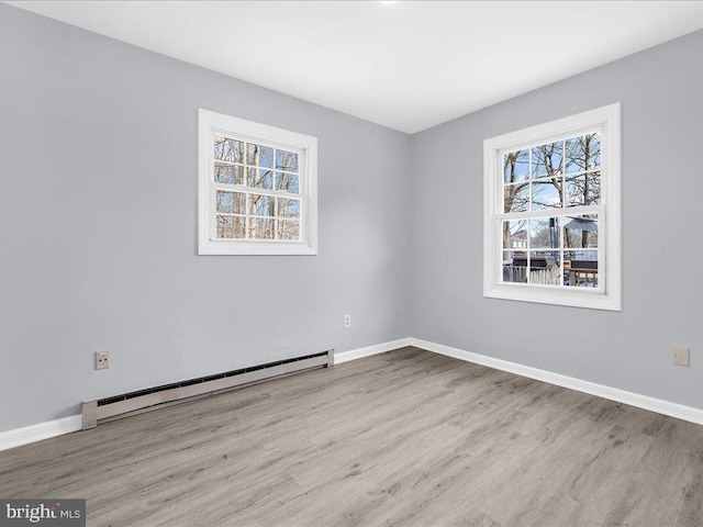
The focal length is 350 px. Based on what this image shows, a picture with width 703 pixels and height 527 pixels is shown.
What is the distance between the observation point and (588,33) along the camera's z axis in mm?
2320

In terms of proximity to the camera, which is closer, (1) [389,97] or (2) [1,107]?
(2) [1,107]

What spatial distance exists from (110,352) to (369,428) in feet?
5.97

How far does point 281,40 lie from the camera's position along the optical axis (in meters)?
2.41

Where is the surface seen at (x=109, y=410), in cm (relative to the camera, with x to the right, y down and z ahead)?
(-161, 97, 229)

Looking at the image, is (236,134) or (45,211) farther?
(236,134)

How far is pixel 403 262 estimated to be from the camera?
4.23 m

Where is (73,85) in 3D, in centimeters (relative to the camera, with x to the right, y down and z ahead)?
(-180, -115, 224)

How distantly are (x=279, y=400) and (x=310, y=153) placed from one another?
7.39 ft

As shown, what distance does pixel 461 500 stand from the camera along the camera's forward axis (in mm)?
1585

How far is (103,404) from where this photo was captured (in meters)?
2.29

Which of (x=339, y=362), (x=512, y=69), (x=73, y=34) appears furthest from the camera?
(x=339, y=362)

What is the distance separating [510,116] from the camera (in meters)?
3.32

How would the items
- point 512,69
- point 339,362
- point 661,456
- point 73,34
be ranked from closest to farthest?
1. point 661,456
2. point 73,34
3. point 512,69
4. point 339,362

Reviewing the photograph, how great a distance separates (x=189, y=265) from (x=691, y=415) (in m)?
3.68

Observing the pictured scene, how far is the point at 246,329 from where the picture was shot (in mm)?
2975

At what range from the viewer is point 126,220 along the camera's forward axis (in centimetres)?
242

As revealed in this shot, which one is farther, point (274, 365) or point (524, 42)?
point (274, 365)

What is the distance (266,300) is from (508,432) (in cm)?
211

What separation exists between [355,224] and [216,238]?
1459 millimetres

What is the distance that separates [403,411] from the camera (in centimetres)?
249

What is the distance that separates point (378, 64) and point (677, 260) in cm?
257

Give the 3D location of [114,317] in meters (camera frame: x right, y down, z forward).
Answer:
(-1.62, 0.37, 2.37)
